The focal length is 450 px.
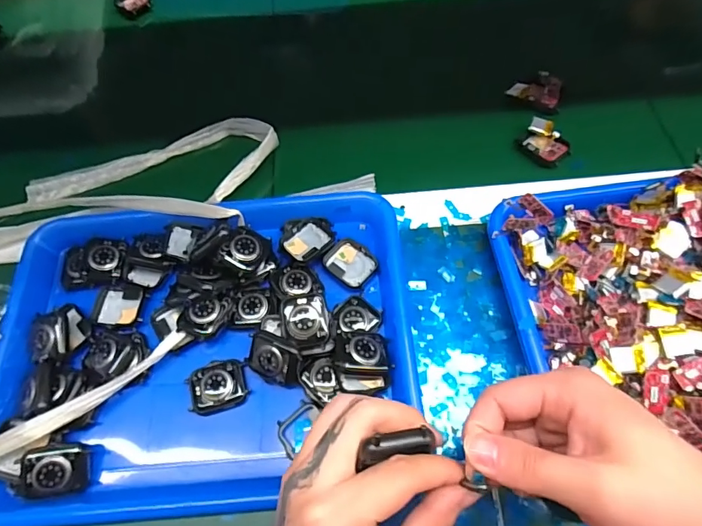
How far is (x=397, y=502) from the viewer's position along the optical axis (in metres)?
0.204

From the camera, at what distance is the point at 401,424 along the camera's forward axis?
0.746ft

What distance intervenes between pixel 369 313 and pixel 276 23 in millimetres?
1025

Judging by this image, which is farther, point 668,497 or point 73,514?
point 73,514

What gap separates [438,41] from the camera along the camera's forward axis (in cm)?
103.7

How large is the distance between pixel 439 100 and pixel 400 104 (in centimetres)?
9.6

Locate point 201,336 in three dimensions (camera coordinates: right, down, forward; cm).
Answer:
(-12.1, 6.0, 36.6)

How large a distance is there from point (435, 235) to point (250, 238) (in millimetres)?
169

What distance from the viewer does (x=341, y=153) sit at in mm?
1231

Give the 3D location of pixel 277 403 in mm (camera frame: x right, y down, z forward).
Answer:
(-58, 112, 360)

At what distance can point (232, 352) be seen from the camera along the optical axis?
0.384 m

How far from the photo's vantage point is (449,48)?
104.4 centimetres

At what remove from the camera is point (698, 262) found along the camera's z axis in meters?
0.343

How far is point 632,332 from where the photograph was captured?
311 millimetres

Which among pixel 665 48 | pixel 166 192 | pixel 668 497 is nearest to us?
pixel 668 497

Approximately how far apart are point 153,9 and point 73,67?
0.270 metres

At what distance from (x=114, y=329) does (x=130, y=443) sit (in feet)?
0.301

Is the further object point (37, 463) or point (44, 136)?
point (44, 136)

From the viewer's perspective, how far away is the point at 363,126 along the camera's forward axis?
1162 millimetres

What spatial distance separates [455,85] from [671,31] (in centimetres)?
58.8

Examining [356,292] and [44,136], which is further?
[44,136]

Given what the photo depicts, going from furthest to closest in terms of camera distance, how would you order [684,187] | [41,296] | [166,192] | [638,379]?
[166,192], [41,296], [684,187], [638,379]

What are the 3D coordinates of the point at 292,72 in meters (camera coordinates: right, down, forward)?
(-0.155, -0.501, 1.189)
